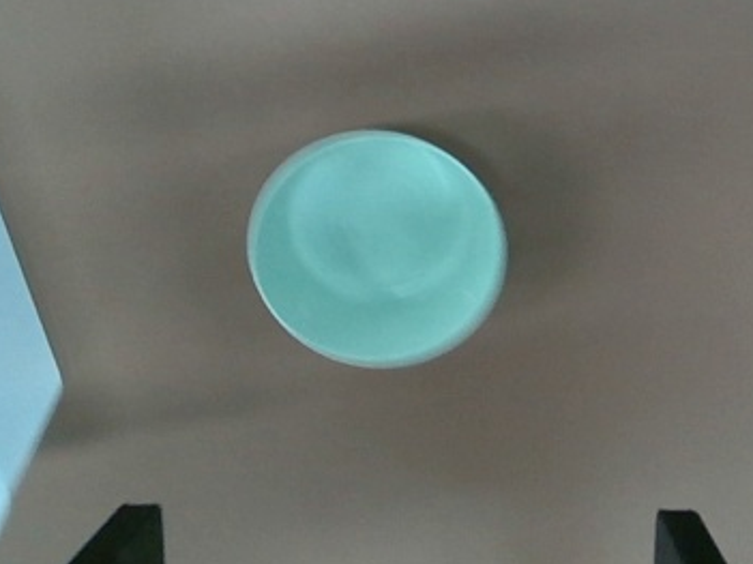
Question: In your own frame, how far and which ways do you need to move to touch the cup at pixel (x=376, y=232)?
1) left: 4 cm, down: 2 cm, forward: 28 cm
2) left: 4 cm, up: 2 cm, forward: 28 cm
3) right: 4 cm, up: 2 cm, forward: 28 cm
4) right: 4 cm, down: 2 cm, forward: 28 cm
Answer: 2

